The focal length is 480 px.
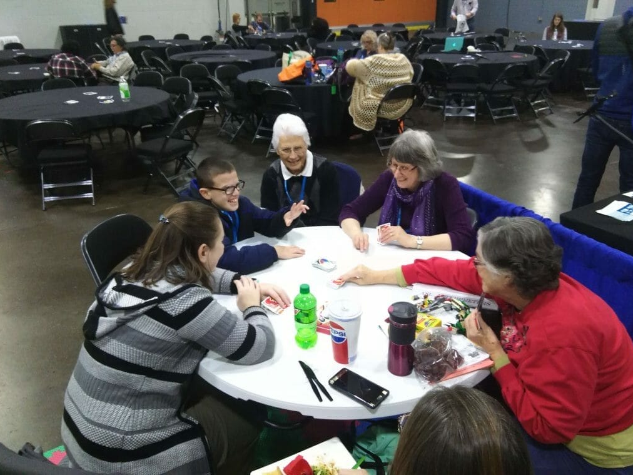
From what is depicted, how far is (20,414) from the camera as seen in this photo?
2.42m

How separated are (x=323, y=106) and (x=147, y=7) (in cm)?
907

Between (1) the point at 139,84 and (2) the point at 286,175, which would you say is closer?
(2) the point at 286,175

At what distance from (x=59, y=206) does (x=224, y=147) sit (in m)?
2.36

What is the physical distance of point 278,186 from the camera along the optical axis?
285 centimetres

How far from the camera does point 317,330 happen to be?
167 cm

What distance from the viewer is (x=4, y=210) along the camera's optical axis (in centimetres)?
486

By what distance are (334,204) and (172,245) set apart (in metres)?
1.50

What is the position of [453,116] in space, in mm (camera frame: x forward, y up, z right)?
(7634, 1948, 2204)

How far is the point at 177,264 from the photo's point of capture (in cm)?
152

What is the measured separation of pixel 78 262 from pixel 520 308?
3.45 m

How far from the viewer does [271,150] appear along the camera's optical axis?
6001mm

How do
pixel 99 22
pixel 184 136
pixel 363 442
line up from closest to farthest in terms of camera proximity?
1. pixel 363 442
2. pixel 184 136
3. pixel 99 22

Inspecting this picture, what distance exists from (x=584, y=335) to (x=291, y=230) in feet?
4.84

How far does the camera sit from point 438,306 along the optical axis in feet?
5.73

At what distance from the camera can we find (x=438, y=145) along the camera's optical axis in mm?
6314

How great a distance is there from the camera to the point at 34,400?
8.22 ft

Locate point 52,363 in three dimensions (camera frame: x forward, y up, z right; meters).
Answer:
(2.76, -0.73, -1.53)

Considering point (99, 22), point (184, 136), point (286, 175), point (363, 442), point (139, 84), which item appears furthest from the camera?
point (99, 22)

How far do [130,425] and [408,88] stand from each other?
16.6 ft

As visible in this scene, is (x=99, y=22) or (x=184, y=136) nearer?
(x=184, y=136)

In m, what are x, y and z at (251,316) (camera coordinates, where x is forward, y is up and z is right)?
(1.63, -0.27, -0.22)

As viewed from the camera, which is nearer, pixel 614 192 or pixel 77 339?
pixel 77 339
